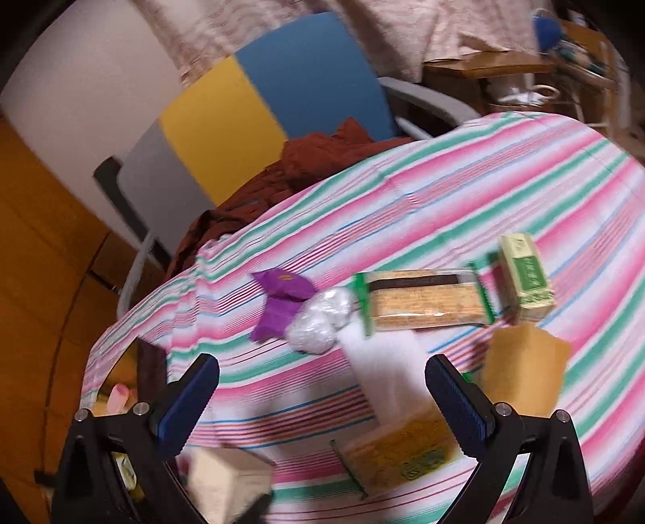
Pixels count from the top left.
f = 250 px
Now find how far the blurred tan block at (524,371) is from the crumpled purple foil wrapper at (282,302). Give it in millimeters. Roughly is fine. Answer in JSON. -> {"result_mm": 213}
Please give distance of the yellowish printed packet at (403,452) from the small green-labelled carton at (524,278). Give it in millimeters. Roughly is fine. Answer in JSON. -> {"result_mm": 150}
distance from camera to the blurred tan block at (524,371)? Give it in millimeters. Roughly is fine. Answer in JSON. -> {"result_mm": 98}
